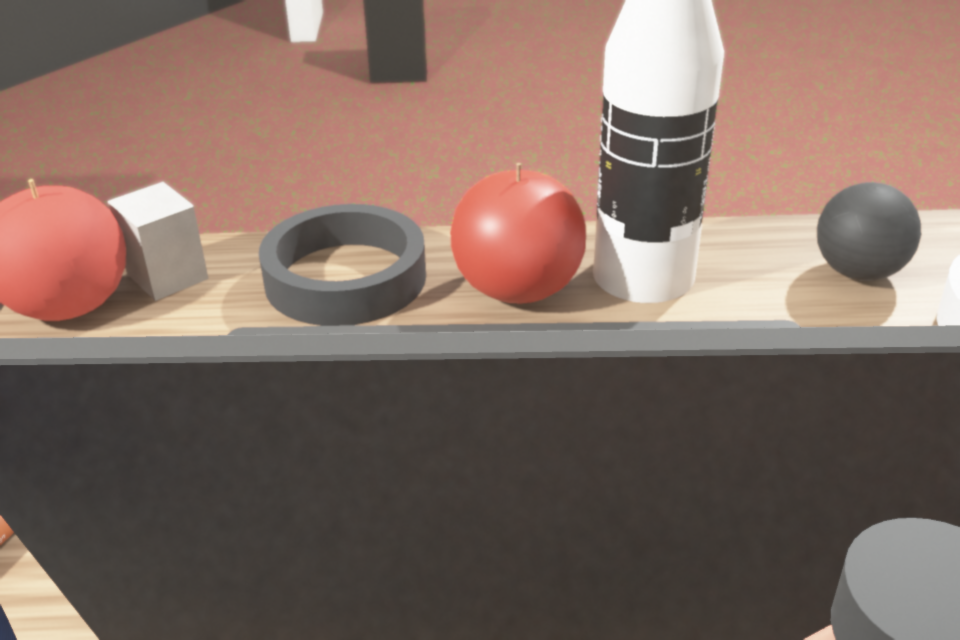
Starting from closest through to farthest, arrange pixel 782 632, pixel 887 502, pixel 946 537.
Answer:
pixel 946 537
pixel 887 502
pixel 782 632

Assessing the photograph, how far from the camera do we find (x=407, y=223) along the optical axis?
2.014 feet

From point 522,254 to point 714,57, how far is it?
138 millimetres

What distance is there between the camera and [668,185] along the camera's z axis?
54.0cm

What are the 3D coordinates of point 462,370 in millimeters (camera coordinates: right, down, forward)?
(-4, 12, 241)

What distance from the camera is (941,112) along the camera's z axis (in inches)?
96.73

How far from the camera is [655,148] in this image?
52.8 centimetres

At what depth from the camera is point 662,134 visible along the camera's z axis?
0.523 m

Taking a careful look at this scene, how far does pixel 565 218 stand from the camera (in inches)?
21.61

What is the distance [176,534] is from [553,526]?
11.2 centimetres

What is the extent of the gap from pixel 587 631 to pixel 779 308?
0.911 feet

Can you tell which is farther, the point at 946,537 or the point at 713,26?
the point at 713,26

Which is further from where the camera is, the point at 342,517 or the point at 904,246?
the point at 904,246

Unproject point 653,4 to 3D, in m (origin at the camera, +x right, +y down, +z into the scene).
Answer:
(0.084, -0.153, 0.497)

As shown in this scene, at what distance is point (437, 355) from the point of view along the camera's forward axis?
23.7 cm

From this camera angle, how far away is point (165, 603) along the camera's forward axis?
0.342 metres

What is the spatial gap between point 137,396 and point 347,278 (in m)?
0.364
